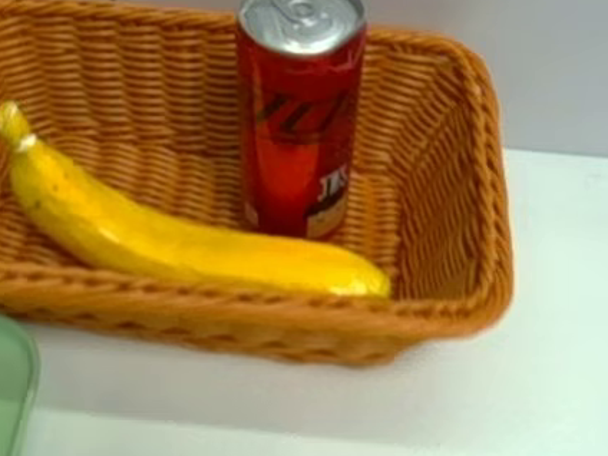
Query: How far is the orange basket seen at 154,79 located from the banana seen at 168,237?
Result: 116 mm
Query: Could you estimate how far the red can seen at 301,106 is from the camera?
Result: 414 mm
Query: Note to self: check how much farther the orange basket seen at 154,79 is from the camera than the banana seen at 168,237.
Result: 70 mm
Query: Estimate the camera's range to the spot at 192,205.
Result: 521 mm
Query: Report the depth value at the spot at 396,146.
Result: 539 mm
